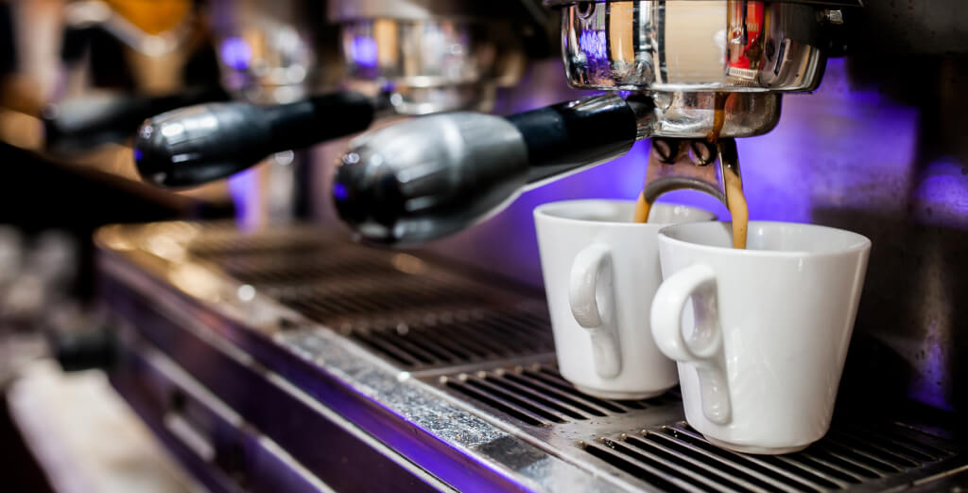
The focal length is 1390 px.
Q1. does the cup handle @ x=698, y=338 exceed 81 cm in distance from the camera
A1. No.

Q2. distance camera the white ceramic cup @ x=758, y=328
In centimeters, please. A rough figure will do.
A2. 40

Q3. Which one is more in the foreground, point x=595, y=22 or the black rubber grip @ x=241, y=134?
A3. point x=595, y=22

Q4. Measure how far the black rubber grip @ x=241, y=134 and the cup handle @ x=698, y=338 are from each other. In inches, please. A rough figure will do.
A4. 7

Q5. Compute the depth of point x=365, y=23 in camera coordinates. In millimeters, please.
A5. 591

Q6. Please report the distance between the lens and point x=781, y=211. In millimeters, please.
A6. 521

